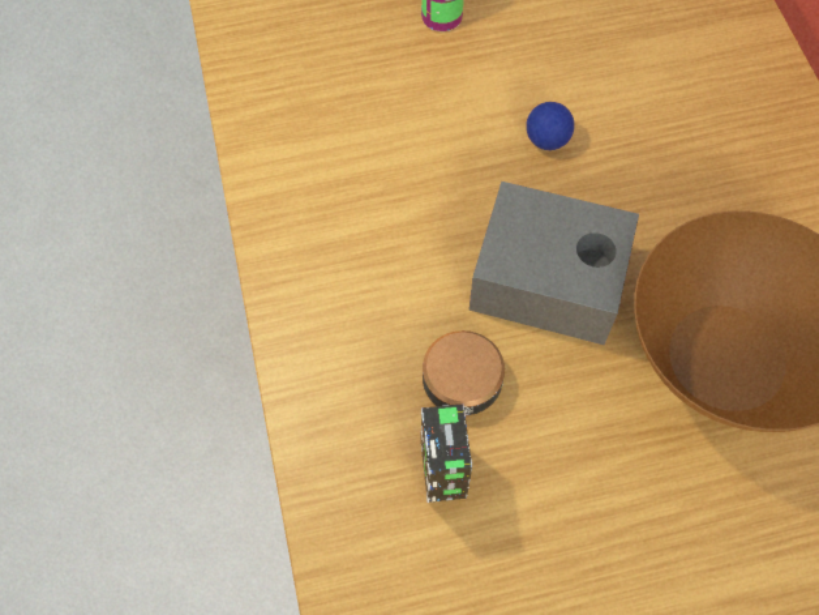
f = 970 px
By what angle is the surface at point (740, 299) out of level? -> 53 deg
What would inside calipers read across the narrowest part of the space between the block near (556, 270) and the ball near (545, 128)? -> 95 millimetres
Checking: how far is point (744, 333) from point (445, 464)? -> 386 millimetres
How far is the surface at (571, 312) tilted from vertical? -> 0 deg
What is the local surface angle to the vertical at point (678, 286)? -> 33 deg
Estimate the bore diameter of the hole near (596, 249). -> 42 millimetres
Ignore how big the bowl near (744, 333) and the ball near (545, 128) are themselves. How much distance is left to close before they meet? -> 199 millimetres
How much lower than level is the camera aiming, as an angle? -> 63 deg
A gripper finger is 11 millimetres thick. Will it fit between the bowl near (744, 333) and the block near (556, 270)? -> yes
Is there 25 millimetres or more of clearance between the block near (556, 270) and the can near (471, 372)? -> yes
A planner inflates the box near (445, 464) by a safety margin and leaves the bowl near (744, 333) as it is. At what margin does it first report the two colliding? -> 183 millimetres
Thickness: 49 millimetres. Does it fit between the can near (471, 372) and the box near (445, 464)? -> no
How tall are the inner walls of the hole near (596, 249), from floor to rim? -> 36 millimetres
